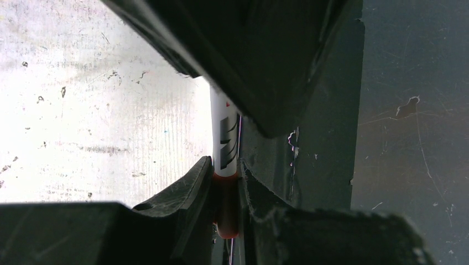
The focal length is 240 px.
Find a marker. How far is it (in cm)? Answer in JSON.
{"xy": [225, 117], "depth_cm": 9.1}
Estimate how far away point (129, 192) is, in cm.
25.3
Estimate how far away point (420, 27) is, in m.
0.273
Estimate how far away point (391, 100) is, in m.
0.274
